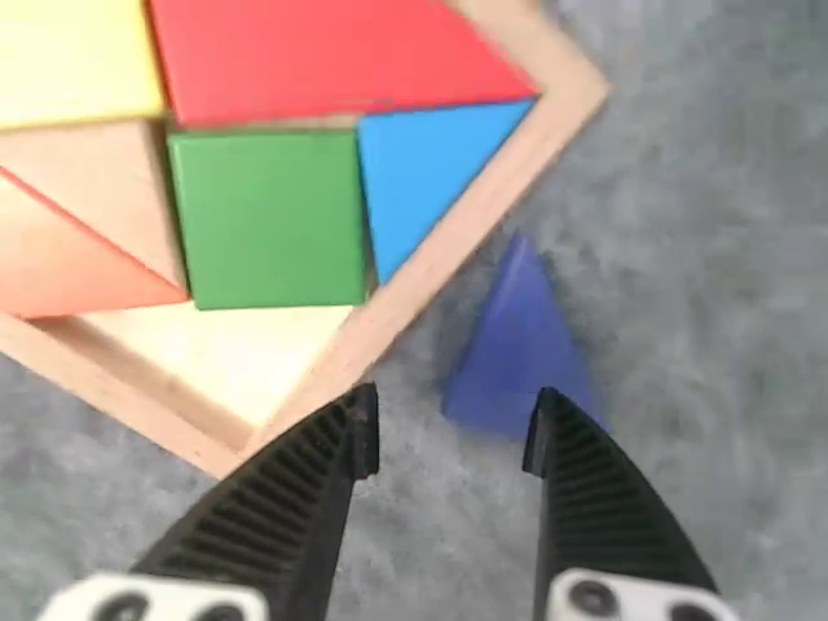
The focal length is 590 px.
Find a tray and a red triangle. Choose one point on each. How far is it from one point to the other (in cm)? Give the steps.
Tray: pixel (571, 93), depth ≈ 11.5 cm
Red triangle: pixel (324, 52), depth ≈ 10.8 cm
Difference in the image plane ≈ 4.7 cm
Depth difference = 11.5 - 10.8 = 0.7 cm
Total distance = √(difference in the image plane² + depth difference²) = √(4.7² + 0.7²) = 4.8 cm
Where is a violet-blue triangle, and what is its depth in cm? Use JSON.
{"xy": [515, 349], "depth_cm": 13.9}
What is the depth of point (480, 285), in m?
0.139
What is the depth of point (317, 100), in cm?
11.1
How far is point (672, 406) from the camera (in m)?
0.154
